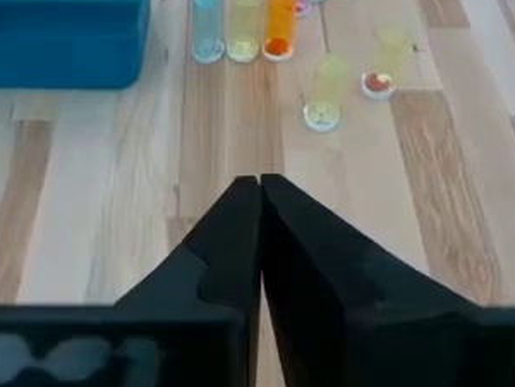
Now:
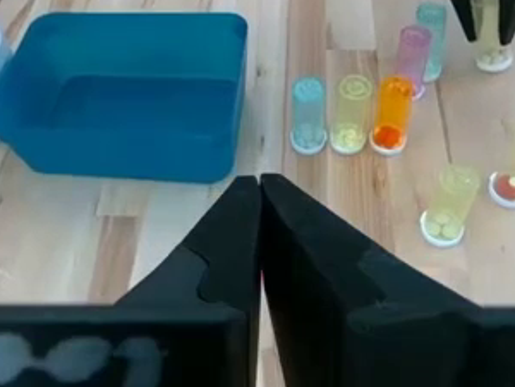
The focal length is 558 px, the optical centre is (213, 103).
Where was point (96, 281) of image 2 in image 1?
[13, 177]
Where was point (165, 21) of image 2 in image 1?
out of view
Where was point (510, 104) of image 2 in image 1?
[380, 20]
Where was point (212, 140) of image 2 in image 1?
[119, 41]
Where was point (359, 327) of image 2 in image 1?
on the gripper
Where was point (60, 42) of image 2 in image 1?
out of view
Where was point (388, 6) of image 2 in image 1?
out of view
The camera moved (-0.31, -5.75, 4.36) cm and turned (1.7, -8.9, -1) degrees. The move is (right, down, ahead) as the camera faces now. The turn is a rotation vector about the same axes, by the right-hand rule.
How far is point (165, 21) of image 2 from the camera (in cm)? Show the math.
Match in image 1: out of view, so can't triangulate
Estimated depth ≈ 45.0 cm
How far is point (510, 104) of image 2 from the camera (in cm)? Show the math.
Match in image 1: (380, 20)
Lens distortion: small
Without the rotation = (380, 20) rotated by (-1.7, 8.9, 1) degrees = (480, 36)
Parallax in y = 36 - 104 = -68 px
Pixels from centre = 36 - 103 = -67 px
Depth = (focal length × move down - pixels from centre × move ahead) / parallax = (558 × (-5.75) - (-67) × 4.36) / (-68) = (-3208.5 - (-292.12)) / (-68) = -2916.38 / (-68) = 42.9 cm
